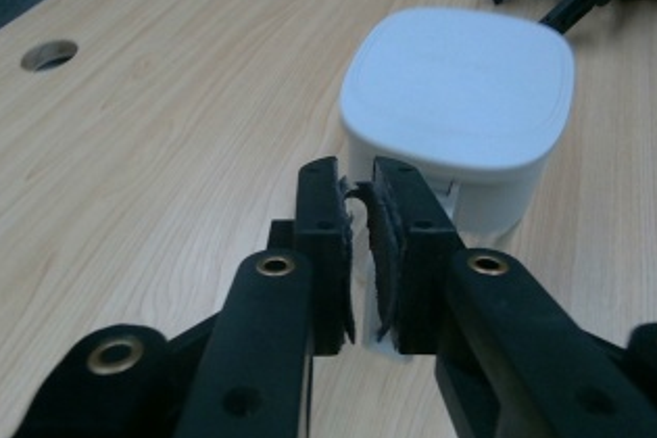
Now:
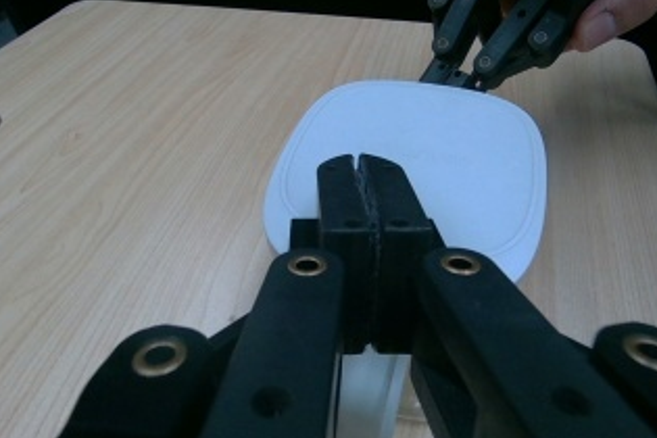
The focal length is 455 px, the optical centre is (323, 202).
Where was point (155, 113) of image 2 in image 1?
[216, 46]
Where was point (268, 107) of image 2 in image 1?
[321, 44]
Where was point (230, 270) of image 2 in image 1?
[288, 182]
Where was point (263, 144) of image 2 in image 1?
[317, 77]
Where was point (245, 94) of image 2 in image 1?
[299, 31]
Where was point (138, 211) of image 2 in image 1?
[205, 130]
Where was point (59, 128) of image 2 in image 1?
[130, 56]
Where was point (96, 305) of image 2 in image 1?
[173, 205]
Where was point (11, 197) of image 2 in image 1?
[93, 113]
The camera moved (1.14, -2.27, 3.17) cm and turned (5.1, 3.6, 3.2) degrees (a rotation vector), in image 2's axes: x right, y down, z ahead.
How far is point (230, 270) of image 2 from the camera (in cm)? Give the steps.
Match in image 1: (288, 182)
Lens distortion: small
With the camera's turn undone = (288, 182) rotated by (-5.1, -3.6, -3.2) degrees = (259, 225)
Shift in y = 225 - 270 = -45 px
Pixels from centre = 225 - 202 = 23 px
Depth = (focal length · move down - pixels from centre · move ahead) / shift = (455 · (-2.27) - 23 · 3.17) / (-45) = (-1032.85 - 72.91) / (-45) = -1105.76 / (-45) = 24.6 cm
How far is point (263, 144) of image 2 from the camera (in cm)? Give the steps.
Match in image 1: (317, 77)
Lens distortion: small
With the camera's turn undone = (317, 77) rotated by (-5.1, -3.6, -3.2) degrees = (283, 121)
Shift in y = 121 - 144 = -23 px
Pixels from centre = 121 - 202 = -81 px
Depth = (focal length · move down - pixels from centre · move ahead) / shift = (455 · (-2.27) - (-81) · 3.17) / (-23) = (-1032.85 - (-256.77)) / (-23) = -776.08 / (-23) = 33.7 cm
